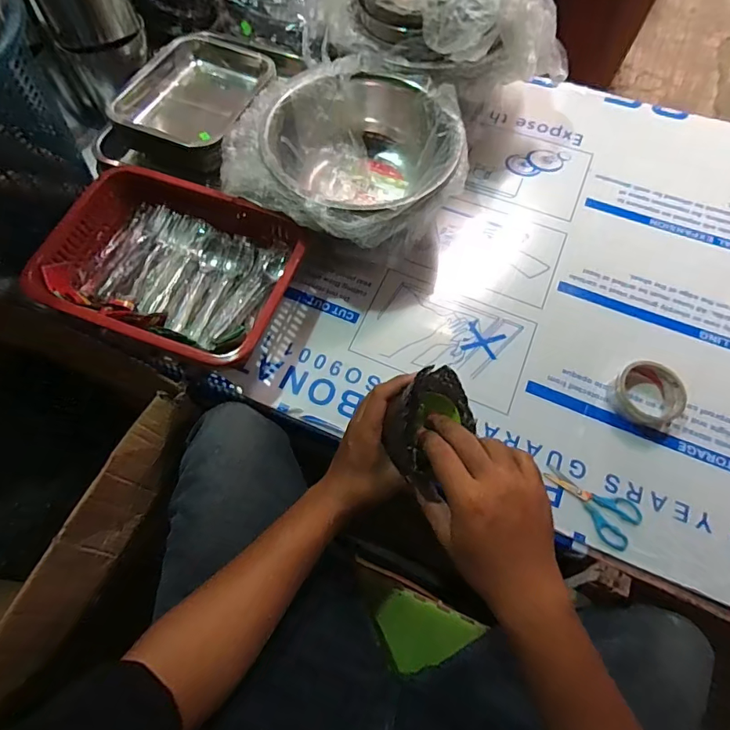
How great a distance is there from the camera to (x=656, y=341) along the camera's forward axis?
0.678 m

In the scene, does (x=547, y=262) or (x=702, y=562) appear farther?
(x=547, y=262)

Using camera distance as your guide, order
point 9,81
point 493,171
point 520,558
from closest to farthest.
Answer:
1. point 520,558
2. point 9,81
3. point 493,171

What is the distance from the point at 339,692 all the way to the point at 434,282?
0.542 meters

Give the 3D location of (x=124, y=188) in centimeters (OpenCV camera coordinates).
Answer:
(-36.9, -27.0, 69.8)

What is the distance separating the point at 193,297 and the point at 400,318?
309mm

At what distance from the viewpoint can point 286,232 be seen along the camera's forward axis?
68.4cm

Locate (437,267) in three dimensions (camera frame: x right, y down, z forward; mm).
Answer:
(116, -156, 730)

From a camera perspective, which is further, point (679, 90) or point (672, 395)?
point (679, 90)

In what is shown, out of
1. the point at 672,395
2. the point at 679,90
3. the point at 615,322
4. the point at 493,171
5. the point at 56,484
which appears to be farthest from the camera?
the point at 679,90

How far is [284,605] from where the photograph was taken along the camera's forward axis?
0.420 meters

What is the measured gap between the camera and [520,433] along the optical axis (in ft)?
2.048

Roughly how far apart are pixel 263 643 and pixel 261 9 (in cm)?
101.0

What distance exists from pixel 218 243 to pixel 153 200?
0.430ft

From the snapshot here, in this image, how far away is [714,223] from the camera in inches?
29.25

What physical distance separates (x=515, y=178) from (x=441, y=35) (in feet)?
0.855

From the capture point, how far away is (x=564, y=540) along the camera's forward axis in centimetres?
58.6

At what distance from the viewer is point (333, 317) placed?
2.264 ft

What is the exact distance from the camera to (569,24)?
4.248 feet

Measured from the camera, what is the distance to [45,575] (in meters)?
0.551

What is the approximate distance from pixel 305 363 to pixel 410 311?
18.0cm

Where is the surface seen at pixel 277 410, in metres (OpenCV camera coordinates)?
(-0.122, 0.063, 0.635)

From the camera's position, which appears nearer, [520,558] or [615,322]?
[520,558]
